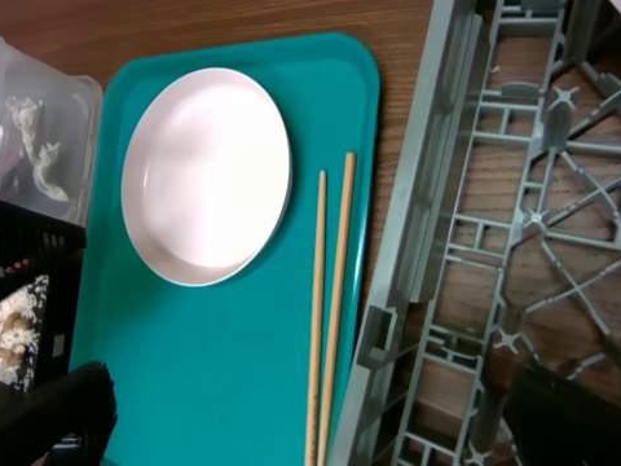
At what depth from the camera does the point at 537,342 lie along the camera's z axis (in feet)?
0.811

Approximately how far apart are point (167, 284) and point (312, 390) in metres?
0.171

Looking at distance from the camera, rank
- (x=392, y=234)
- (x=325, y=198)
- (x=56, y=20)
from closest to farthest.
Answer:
(x=392, y=234), (x=325, y=198), (x=56, y=20)

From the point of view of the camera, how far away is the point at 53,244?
273 mm

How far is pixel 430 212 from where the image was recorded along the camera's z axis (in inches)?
8.77

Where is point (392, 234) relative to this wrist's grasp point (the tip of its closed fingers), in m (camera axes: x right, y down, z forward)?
(0.037, -0.033, 0.097)

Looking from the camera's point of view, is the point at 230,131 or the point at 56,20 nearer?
the point at 230,131

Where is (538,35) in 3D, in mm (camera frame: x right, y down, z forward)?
(140, -121, 255)

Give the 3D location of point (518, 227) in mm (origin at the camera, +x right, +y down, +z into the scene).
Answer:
(122, -3, 245)

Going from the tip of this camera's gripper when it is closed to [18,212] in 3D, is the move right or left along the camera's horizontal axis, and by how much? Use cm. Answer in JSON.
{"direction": "left", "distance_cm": 17.6}

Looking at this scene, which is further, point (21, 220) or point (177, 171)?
point (177, 171)

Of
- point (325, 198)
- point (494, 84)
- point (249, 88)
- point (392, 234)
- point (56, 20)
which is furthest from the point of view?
point (56, 20)

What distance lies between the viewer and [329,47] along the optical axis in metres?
0.316

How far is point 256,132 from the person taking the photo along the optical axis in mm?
344

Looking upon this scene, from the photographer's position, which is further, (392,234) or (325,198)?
(325,198)

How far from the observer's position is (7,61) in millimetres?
376

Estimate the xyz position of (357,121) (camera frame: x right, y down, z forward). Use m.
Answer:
(0.035, -0.082, 0.309)

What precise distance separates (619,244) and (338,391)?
19.5cm

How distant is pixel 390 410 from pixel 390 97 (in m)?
0.215

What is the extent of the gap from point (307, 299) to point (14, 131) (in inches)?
12.67

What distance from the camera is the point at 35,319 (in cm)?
48.7

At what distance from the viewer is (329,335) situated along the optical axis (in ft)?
1.000

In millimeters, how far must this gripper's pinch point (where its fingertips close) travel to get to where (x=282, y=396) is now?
248

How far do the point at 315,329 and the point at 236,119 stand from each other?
0.185 meters

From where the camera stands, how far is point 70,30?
494 millimetres

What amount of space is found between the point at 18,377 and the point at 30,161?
0.266 metres

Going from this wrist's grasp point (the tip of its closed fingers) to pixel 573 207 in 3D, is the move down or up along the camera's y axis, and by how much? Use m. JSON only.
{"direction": "up", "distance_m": 0.049}
